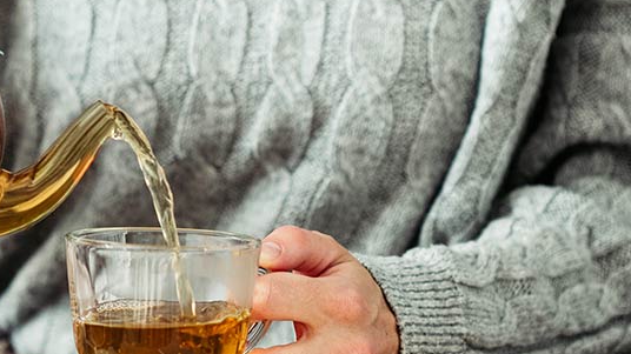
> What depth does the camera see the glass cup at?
1037 mm.
